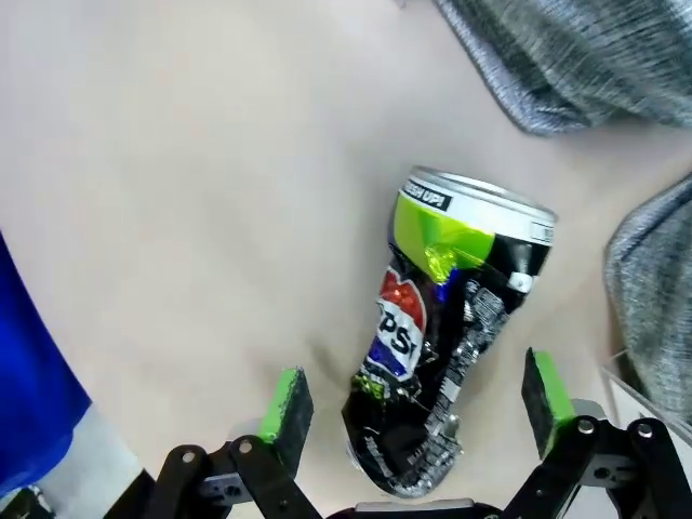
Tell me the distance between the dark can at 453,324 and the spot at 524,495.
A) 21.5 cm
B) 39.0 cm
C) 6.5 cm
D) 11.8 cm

C

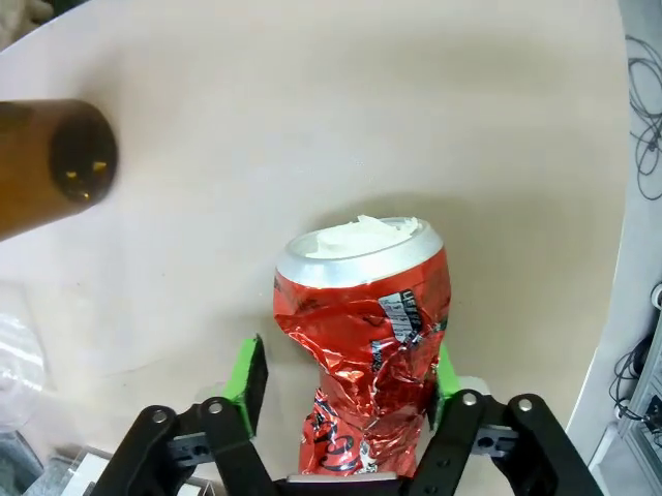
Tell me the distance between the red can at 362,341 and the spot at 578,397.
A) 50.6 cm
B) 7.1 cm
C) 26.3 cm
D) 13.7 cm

D

